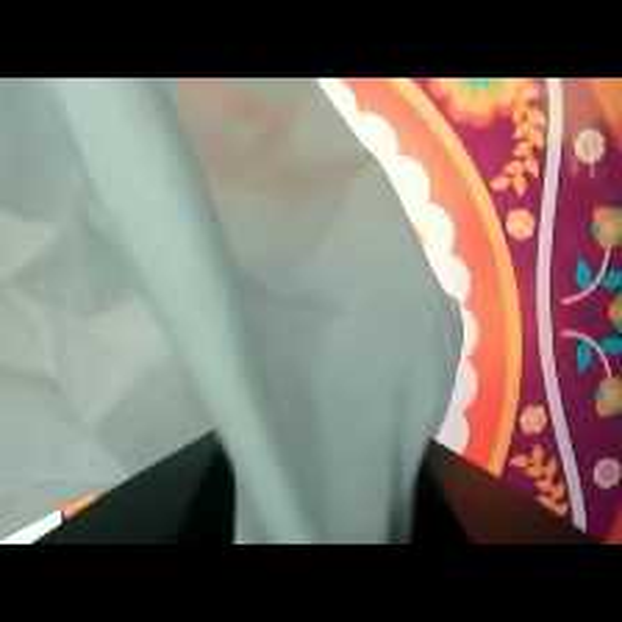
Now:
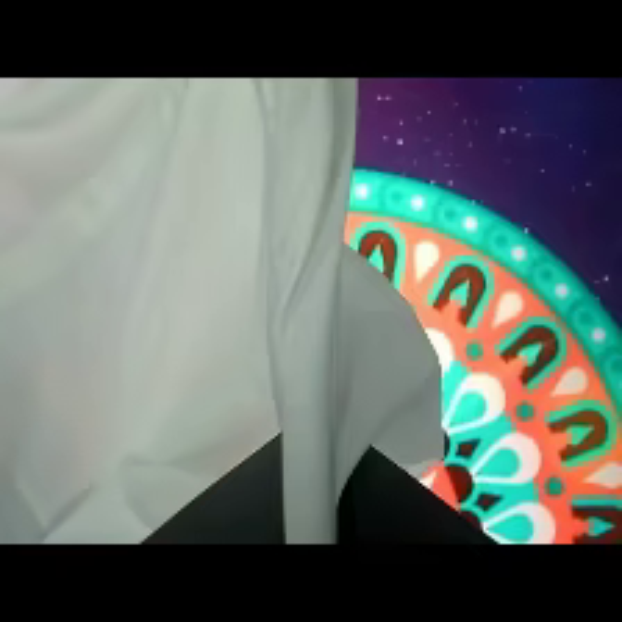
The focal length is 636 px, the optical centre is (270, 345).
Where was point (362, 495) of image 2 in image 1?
on the gripper
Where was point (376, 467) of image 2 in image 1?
on the gripper
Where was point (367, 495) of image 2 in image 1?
on the gripper
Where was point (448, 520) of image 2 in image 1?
on the gripper
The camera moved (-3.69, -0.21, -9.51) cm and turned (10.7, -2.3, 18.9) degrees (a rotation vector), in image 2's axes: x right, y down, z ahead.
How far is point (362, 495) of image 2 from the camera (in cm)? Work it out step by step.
Same point in image 1: it moves with the camera, so can't triangulate
Estimated depth ~ 12.2 cm
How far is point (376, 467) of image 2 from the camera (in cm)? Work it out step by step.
Same point in image 1: it moves with the camera, so can't triangulate
Estimated depth ~ 13.3 cm
